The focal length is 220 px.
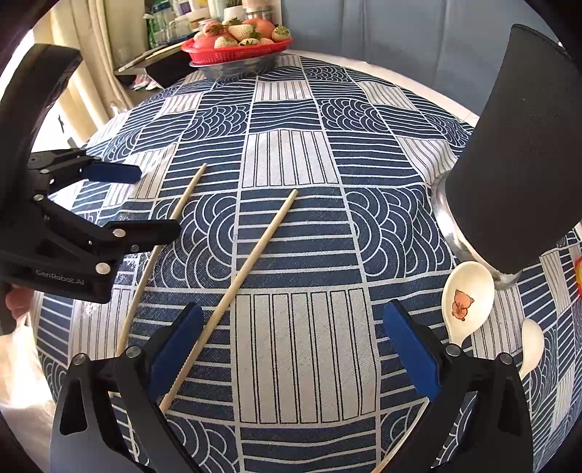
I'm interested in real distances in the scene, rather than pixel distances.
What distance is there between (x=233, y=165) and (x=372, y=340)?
15.9 cm

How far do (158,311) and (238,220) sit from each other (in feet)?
0.256

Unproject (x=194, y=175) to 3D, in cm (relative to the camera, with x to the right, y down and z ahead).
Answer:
(-7.9, -5.5, 16.6)

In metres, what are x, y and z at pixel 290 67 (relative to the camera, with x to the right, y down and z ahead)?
(0.000, -0.297, 0.294)

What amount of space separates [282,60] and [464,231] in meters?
0.400

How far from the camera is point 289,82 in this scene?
0.852ft

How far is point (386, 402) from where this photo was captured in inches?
3.40

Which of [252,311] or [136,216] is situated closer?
[252,311]

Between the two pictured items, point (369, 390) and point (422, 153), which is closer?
point (369, 390)

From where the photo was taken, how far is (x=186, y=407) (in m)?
0.086

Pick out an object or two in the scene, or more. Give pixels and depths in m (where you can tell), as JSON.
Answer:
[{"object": "plain spoon", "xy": [531, 346]}, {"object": "bear-print spoon", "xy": [466, 295], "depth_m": 0.105}, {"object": "blue-and-white patterned tablecloth", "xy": [302, 368], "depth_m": 0.099}, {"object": "black utensil holder", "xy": [524, 153]}]

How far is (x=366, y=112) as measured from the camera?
0.697 ft

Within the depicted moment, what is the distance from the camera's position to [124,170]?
0.151 m

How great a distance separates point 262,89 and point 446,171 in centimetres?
24.6

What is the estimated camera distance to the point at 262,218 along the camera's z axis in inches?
5.63

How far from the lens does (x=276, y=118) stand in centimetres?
20.6

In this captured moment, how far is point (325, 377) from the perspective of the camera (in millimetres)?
96

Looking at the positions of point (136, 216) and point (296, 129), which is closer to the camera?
point (136, 216)
